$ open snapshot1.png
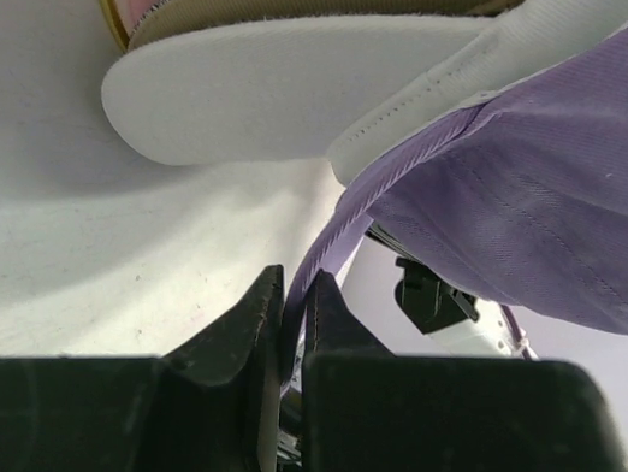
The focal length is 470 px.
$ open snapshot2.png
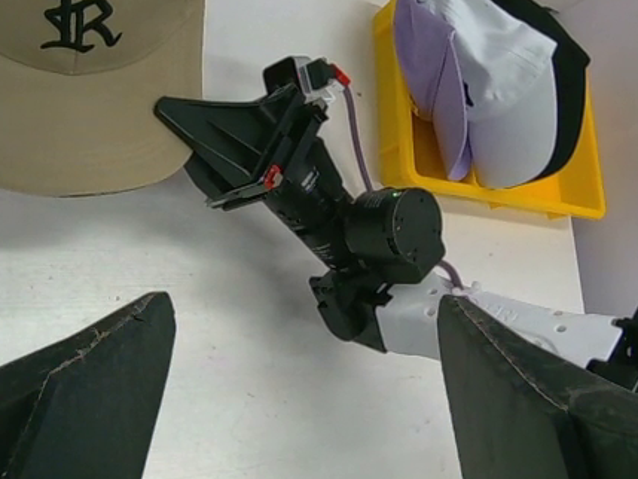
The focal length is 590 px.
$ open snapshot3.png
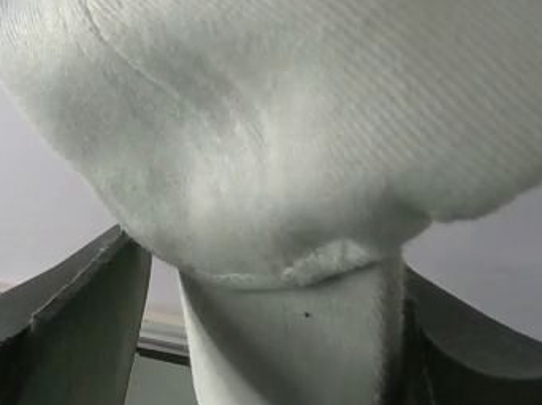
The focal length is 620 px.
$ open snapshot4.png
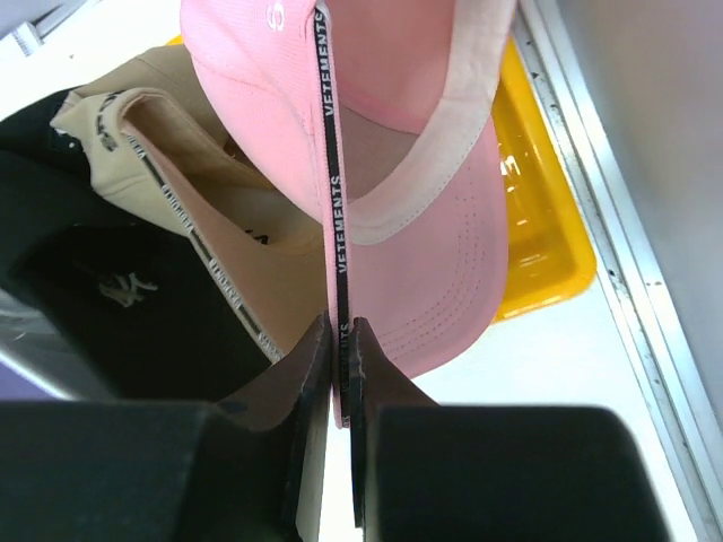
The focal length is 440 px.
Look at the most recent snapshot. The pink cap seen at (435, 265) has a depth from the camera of 207 mm.
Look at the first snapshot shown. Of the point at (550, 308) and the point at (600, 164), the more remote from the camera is the point at (550, 308).
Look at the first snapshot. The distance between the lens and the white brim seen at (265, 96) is 132 mm.
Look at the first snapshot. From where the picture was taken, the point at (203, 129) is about 156 mm away.
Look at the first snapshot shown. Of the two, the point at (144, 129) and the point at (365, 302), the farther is the point at (365, 302).
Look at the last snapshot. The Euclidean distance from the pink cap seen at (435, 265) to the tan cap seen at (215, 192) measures 140 mm.
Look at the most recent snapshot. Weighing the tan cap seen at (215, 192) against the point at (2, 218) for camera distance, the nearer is the point at (2, 218).
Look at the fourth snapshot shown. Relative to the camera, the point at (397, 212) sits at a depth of 202 mm.
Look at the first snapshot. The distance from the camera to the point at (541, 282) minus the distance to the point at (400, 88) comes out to 47 mm.
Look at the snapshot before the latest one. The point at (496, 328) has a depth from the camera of 83 mm.
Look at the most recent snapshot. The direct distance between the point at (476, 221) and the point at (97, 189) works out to 194 mm.
